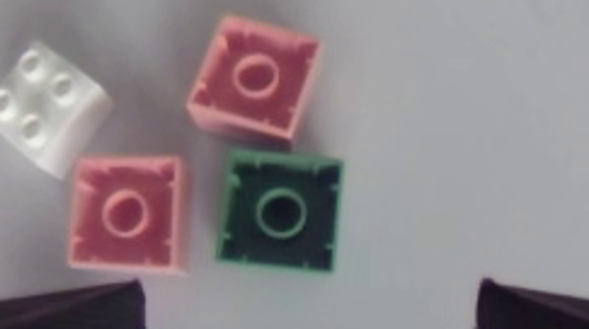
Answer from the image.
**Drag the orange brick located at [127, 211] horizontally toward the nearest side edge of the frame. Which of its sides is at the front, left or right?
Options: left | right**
left

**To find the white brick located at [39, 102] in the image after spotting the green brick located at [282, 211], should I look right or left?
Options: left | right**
left

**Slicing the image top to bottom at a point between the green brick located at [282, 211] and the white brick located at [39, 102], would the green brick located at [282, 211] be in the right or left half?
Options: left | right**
right

